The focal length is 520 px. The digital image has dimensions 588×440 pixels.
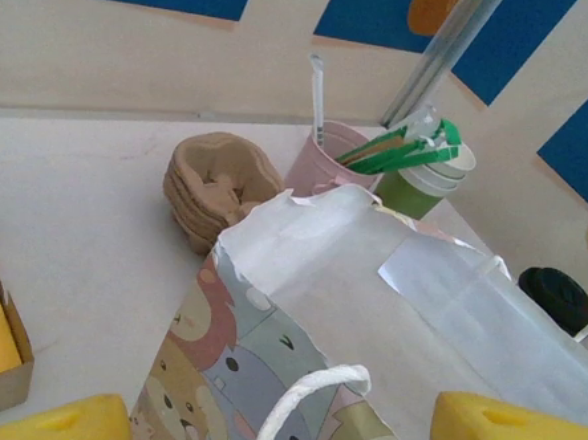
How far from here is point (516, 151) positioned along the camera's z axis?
83.2 centimetres

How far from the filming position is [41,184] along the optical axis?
50.5cm

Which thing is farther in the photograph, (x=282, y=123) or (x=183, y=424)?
(x=282, y=123)

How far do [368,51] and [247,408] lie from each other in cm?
72.9

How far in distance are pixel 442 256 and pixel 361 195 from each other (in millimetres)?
50

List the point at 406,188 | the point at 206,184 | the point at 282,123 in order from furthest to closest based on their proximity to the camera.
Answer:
1. the point at 282,123
2. the point at 406,188
3. the point at 206,184

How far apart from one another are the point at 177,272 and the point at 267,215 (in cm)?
30.7

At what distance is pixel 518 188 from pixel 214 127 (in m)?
0.484

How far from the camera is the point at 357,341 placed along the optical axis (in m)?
0.289

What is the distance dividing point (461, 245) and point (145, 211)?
1.236 ft

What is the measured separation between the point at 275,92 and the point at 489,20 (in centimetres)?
36.7

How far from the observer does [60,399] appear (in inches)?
14.73

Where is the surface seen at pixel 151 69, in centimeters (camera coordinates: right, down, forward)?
(-17.8, -18.9, 64.8)

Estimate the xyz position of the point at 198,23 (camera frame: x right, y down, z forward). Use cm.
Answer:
(-11.7, -24.1, 63.4)

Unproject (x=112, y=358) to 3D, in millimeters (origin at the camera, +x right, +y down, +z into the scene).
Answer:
(-148, 112, 415)

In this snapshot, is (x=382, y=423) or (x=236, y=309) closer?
(x=382, y=423)

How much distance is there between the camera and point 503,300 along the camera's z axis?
0.244 meters

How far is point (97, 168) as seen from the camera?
1.819ft

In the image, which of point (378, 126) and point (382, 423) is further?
point (378, 126)

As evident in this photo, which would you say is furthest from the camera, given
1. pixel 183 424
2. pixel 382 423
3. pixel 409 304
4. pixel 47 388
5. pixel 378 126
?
pixel 378 126

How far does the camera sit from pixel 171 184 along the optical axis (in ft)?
1.624

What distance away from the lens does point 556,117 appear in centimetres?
78.3

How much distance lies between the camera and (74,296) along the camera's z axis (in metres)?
0.438
